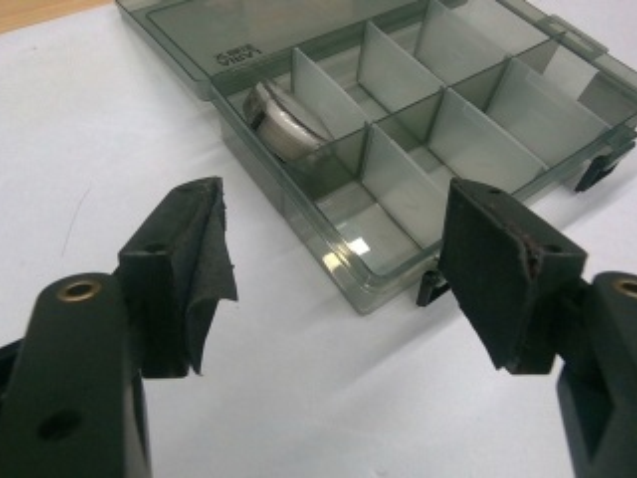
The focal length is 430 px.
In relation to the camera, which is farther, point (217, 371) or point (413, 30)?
point (413, 30)

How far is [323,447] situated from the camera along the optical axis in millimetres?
163

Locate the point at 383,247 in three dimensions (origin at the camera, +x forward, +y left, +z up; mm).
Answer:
(210, -31, -4)

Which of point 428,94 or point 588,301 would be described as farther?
point 428,94

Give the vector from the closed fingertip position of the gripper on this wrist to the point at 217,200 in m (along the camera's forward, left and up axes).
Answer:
(0.003, 0.029, 0.005)

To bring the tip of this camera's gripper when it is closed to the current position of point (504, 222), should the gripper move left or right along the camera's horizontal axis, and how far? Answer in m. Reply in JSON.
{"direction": "right", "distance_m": 0.035}

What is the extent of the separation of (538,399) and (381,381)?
0.07 metres

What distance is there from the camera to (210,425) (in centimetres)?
16.4

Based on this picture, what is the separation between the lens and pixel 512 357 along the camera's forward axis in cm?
8.7

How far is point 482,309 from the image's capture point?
97mm

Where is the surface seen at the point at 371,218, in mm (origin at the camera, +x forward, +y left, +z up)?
(218, -26, 11)

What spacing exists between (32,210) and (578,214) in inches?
10.97

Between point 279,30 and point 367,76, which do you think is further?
point 279,30

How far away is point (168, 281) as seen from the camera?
0.08 meters

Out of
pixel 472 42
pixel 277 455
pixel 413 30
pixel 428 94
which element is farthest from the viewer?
pixel 413 30

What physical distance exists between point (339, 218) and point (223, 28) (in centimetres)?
16.7

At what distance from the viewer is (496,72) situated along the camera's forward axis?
231 mm

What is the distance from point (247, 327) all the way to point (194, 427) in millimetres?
44

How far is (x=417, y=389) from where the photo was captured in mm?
177

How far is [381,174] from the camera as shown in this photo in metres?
0.21

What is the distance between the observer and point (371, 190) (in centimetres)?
22.2

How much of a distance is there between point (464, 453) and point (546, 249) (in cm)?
11.9

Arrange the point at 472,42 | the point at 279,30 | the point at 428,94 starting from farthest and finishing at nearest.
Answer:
the point at 279,30
the point at 472,42
the point at 428,94

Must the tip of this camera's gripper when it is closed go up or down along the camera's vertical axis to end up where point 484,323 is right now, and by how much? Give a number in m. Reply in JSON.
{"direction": "down", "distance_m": 0.023}

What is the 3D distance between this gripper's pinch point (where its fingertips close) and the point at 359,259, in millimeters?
54

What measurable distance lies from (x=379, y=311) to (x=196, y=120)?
15.0cm

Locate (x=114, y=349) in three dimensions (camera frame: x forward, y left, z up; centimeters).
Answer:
(6.2, 3.0, -1.6)
